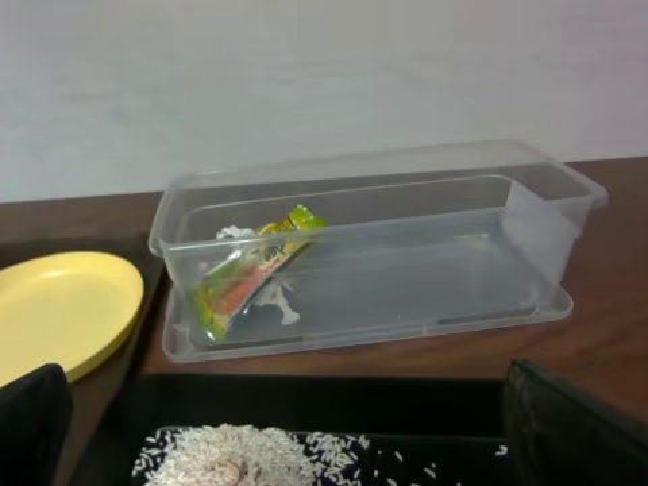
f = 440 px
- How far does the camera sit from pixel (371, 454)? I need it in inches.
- It's 10.2 inches away.
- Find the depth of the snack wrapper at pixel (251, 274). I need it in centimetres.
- It's 33.1 centimetres away.
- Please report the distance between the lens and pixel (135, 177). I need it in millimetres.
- Somewhere near 589 millimetres.
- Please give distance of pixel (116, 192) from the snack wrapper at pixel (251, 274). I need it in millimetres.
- Roughly 372 millimetres in a straight line.
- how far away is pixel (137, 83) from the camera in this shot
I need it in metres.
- I'd say 0.526 metres.
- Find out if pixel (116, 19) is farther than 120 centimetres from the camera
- no
